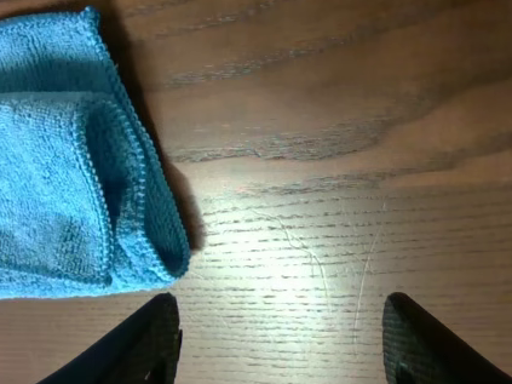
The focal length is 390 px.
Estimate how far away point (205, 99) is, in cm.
15.0
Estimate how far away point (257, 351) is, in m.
0.19
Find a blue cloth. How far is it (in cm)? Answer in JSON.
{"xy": [35, 216], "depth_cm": 16.7}
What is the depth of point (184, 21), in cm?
14.0
